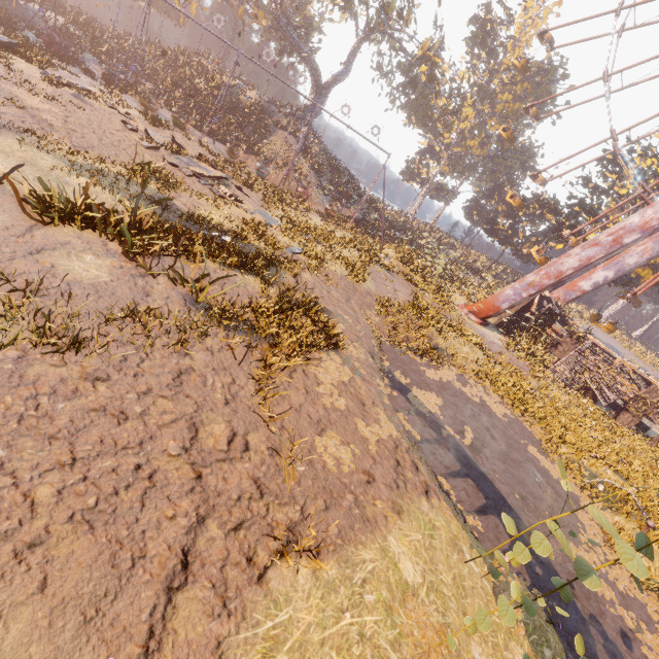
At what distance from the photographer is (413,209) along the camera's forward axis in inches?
2293

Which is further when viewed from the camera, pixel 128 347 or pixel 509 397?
pixel 509 397

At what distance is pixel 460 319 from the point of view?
64.7ft

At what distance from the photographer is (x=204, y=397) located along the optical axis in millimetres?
5160

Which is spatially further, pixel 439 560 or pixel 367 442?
pixel 367 442

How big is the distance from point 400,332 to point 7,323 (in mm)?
11158

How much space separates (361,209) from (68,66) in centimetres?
2673

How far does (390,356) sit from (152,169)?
11577mm

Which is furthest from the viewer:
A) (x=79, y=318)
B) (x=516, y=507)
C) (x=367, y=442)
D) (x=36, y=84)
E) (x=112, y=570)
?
(x=36, y=84)

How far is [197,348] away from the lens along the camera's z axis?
592 cm

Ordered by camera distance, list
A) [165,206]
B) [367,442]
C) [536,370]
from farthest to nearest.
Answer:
[536,370], [165,206], [367,442]

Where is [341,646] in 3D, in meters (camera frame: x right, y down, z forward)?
(0.13, 3.35, 3.49)

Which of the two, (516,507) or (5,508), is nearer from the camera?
(5,508)

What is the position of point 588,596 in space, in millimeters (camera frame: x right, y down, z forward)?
(5495, 5670, 6992)

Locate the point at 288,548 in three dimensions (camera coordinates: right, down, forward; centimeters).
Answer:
(-50, 267, 402)

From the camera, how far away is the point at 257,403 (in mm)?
5680

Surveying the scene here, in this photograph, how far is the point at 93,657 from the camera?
8.46 feet

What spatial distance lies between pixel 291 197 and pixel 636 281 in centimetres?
3499

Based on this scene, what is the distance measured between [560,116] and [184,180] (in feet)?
186

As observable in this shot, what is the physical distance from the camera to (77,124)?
1181 cm

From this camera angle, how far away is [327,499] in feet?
16.0

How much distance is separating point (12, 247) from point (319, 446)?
617 cm

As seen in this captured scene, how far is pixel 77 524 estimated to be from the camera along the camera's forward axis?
3172 mm
